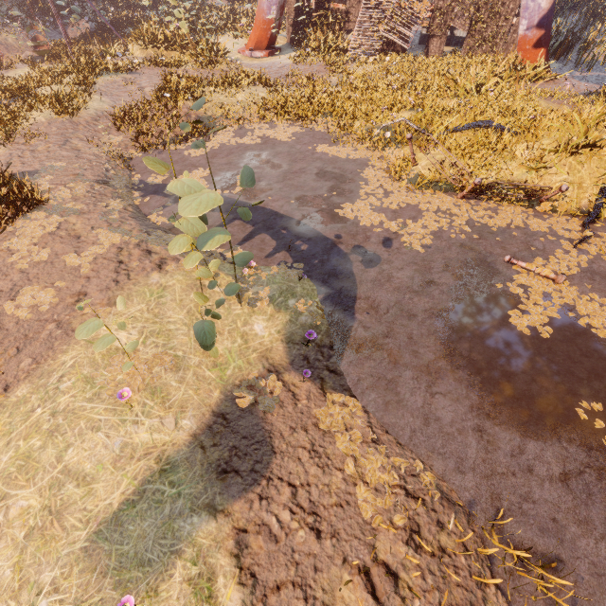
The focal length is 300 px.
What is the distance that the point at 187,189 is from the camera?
3746 millimetres

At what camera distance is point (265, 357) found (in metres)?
4.99

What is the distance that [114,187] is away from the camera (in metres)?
8.38

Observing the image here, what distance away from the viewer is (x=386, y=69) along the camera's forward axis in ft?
51.4

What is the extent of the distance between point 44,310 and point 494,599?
288 inches

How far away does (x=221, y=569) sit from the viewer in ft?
10.1

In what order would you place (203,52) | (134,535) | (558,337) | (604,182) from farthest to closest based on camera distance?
1. (203,52)
2. (604,182)
3. (558,337)
4. (134,535)

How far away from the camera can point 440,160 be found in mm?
9211

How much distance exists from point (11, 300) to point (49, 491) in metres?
3.66

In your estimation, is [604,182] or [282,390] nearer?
[282,390]

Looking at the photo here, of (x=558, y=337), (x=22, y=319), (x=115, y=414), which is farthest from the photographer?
(x=558, y=337)

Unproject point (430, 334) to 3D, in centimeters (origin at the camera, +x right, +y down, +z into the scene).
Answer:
(230, 57, 546)

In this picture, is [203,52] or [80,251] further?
[203,52]

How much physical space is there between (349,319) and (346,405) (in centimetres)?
170

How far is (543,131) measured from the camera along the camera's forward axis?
346 inches

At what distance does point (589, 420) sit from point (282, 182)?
28.2 ft

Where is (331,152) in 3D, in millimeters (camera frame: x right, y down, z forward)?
(998, -5185, 10469)

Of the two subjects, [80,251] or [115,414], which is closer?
[115,414]

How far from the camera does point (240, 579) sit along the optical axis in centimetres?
307

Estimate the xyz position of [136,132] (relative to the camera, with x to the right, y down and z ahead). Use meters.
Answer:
(-6.10, -6.27, 11.12)

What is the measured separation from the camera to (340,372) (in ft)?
16.2

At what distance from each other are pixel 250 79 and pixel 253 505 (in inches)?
654

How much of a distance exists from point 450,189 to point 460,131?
252cm
